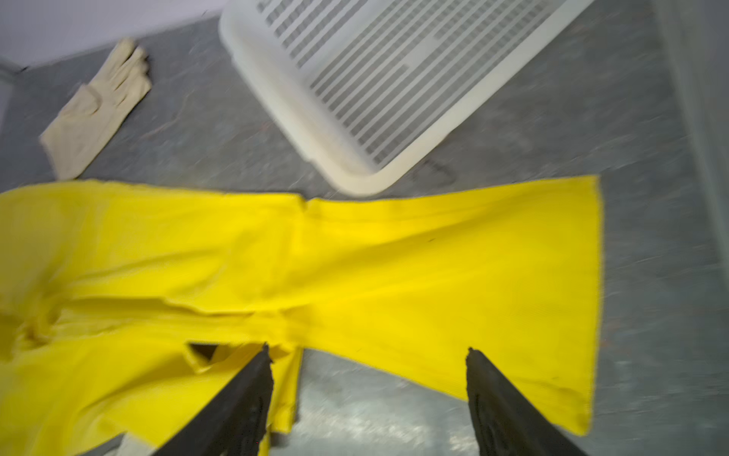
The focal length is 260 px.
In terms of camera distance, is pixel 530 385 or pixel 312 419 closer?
pixel 530 385

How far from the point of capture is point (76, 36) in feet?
1.672

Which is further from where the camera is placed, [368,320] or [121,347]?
[121,347]

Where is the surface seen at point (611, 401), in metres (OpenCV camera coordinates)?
(0.207, 0.139, 0.214)

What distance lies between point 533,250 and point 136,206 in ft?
1.714

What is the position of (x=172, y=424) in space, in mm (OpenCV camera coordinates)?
(-212, 207, 281)

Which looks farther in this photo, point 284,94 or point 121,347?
point 121,347

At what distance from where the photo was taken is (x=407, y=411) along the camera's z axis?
0.249 m

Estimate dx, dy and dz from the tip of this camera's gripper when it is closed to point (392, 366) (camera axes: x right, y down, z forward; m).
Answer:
(0.028, 0.085, 0.163)

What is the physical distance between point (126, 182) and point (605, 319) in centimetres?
62.9

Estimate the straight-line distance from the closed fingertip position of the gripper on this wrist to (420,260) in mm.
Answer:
179

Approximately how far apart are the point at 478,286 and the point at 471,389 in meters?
0.177

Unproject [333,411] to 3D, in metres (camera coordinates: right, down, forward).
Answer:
(-0.033, 0.182, 0.266)

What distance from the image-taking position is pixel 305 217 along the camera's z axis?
30.7 cm

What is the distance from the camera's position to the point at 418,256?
266mm

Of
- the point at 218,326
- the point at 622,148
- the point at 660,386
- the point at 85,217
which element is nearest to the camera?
the point at 660,386

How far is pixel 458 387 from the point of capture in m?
0.241

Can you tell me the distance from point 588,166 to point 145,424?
0.536 metres

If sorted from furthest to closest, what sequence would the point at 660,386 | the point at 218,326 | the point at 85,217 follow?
the point at 85,217 → the point at 218,326 → the point at 660,386

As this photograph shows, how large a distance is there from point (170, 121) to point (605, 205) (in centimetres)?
57.2

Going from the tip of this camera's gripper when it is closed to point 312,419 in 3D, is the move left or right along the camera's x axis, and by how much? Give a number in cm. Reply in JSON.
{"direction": "left", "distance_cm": 5.6}

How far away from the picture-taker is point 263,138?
352mm

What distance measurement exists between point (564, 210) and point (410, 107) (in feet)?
0.622

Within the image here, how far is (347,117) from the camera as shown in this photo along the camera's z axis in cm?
32.2

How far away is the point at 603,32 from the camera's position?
26.5cm

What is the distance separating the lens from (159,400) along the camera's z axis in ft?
0.941

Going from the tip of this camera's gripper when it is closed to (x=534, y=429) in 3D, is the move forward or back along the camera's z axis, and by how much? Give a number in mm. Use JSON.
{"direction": "back", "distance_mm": 32}
